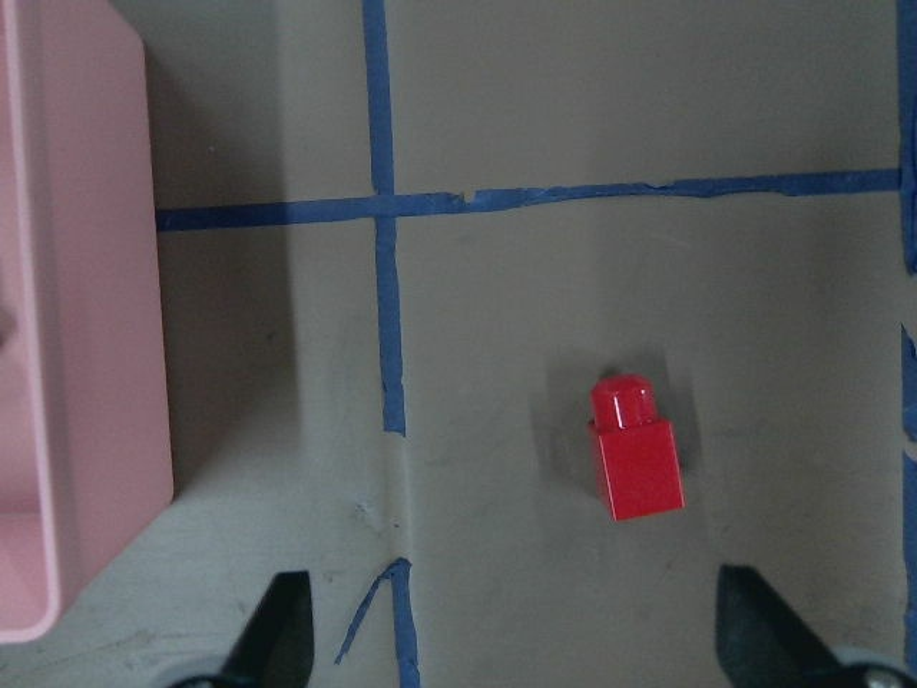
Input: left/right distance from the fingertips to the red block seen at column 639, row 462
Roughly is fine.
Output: right: 6 centimetres
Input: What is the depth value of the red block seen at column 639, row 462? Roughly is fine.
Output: 28 centimetres
